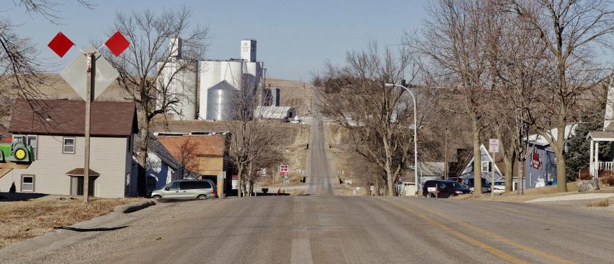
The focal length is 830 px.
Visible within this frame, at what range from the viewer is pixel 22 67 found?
69.9ft

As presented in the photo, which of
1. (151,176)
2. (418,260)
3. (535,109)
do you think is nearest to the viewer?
(418,260)

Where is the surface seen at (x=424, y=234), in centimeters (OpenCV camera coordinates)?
(188, 163, 1333)

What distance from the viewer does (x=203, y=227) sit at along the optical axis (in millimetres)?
15784

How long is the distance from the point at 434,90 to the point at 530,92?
1774 centimetres

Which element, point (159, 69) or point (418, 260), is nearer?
point (418, 260)

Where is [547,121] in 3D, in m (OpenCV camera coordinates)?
(12.03, -0.53, 41.62)

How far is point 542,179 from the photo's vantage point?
70.6 m

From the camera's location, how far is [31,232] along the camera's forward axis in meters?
15.0

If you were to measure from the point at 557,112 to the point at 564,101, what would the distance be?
2.37 feet

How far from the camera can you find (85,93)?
69.3ft

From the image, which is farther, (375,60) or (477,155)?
(375,60)

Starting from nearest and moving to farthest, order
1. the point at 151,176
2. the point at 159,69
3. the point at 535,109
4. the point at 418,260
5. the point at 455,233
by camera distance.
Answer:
the point at 418,260 → the point at 455,233 → the point at 535,109 → the point at 159,69 → the point at 151,176

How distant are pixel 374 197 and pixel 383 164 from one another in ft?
109

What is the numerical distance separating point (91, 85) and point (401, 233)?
1067cm

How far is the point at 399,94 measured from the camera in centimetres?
6282

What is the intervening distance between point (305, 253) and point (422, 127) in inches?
2104

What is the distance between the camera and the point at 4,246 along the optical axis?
12976mm

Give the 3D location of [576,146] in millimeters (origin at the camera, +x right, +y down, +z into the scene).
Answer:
(20424, 1062, 62916)

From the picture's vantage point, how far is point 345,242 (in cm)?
1215

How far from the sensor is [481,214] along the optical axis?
18.6 meters

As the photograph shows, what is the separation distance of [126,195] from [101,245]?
134 ft

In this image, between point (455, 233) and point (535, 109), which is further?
point (535, 109)
